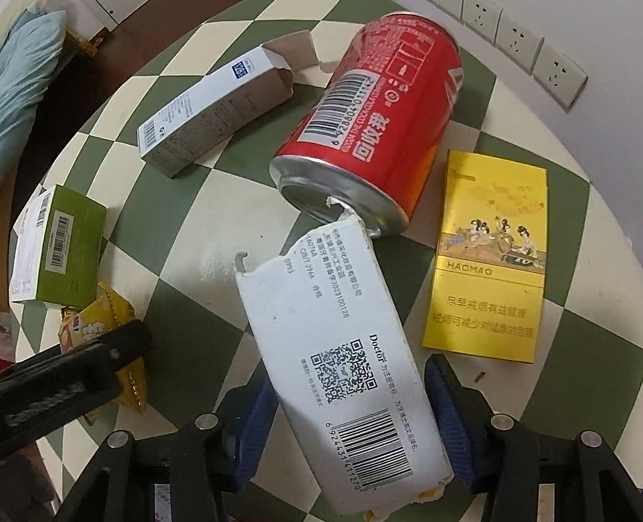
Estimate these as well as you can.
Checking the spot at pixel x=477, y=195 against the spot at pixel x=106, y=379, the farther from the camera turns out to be the spot at pixel x=477, y=195.
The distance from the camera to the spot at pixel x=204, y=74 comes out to 23.5 centimetres.
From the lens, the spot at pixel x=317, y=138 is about 11.5 centimetres away.
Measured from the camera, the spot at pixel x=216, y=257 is 18.4 centimetres away.
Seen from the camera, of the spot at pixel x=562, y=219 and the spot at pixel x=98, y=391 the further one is the spot at pixel x=562, y=219.
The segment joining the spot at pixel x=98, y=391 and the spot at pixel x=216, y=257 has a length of 11.3 centimetres.
